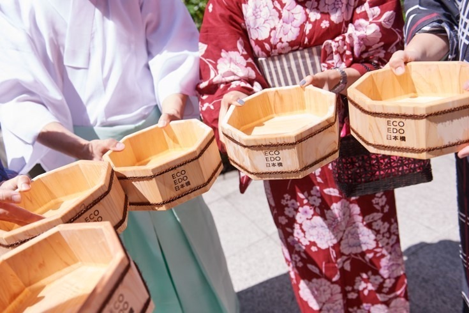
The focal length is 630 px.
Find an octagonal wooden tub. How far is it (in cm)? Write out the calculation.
Position in the image: (166, 164)
Edge pixels: (119, 181), (216, 147)
Apparent size = √((216 - 119)² + (181 - 147)²) = 103 px
True size ≈ 20.0 cm
Depth = focal length × true size / apparent size = 630 × 20.0 / 103 = 122.3 cm
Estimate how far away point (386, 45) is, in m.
1.448
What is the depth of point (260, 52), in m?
1.500
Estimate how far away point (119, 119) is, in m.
1.595
